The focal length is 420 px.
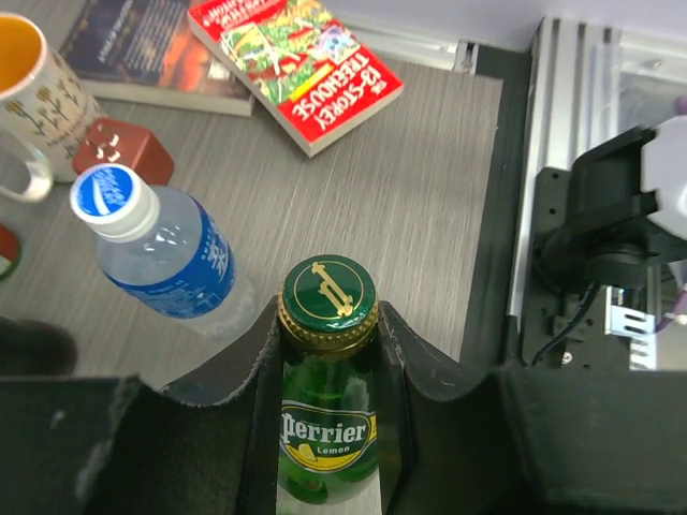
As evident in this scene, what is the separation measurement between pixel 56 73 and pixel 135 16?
0.579 ft

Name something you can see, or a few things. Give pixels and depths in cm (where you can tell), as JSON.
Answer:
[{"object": "Perrier bottle", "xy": [329, 429], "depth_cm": 14.9}, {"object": "clear plastic water bottle", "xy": [177, 262]}]

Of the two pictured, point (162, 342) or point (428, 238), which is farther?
point (428, 238)

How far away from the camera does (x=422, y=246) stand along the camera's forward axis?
1.294 feet

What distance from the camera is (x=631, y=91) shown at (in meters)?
0.46

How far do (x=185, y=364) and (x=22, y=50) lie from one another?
296 mm

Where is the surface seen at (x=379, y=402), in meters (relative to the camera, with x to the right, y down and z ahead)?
(0.010, 0.041, 0.119)

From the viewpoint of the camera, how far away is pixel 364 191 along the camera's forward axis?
41.3 cm

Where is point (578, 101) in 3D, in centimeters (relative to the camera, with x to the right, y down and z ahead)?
(25.5, -17.3, 45.5)

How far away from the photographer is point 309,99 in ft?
1.35

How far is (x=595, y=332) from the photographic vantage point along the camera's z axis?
14.13 inches

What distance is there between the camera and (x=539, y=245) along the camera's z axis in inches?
15.02

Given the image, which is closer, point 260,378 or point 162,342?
point 260,378

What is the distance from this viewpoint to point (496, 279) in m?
0.40

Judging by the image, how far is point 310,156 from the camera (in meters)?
0.41

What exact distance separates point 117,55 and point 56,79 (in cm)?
13.0

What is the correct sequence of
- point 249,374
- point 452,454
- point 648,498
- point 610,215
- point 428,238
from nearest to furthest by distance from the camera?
point 648,498 → point 452,454 → point 249,374 → point 610,215 → point 428,238

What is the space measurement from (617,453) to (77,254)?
1.450 feet
